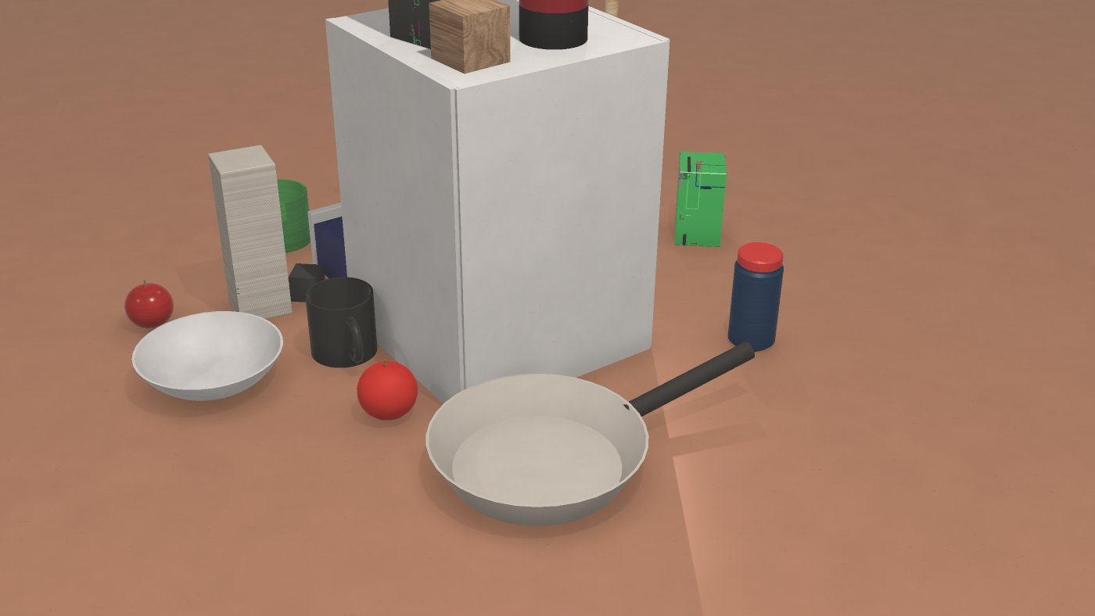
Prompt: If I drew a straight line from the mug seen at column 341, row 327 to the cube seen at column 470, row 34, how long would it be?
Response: I'd say 1.4 ft.

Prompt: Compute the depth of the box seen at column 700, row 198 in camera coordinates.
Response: It's about 5.8 ft away.

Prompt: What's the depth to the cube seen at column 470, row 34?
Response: Roughly 4.0 ft from the viewpoint.

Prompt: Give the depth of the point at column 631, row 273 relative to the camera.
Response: About 4.8 ft.

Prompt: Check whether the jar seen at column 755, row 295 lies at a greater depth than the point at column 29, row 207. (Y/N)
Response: N.

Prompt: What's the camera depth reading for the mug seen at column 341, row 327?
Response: 4.8 ft, roughly.

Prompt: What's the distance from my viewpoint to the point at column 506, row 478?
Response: The depth is 4.3 ft.

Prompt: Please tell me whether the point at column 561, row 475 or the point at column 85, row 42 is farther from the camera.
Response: The point at column 85, row 42 is the more distant one.

